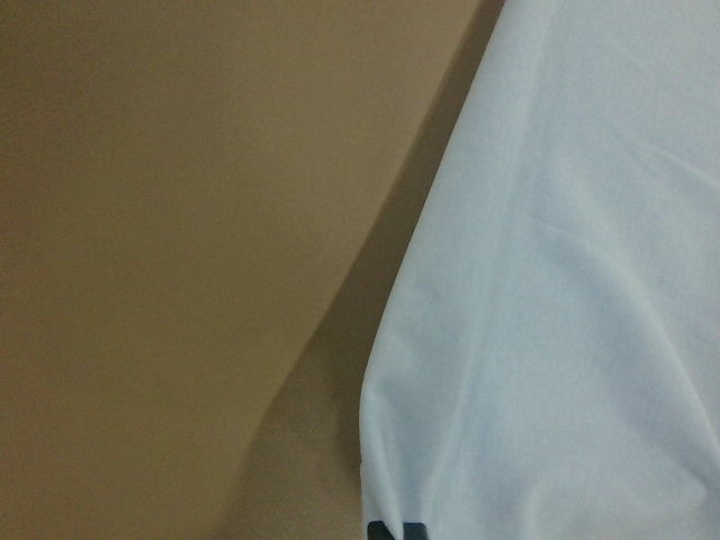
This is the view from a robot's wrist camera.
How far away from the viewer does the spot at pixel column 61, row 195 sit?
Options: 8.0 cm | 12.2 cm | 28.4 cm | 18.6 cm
18.6 cm
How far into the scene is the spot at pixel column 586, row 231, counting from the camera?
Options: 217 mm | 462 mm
217 mm
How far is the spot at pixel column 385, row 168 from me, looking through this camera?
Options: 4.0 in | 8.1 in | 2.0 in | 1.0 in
8.1 in
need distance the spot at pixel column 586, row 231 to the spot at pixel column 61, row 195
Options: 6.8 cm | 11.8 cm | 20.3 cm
20.3 cm
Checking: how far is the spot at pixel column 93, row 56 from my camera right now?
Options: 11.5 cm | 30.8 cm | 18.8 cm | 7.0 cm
18.8 cm
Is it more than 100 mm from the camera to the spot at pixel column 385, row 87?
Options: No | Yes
Yes
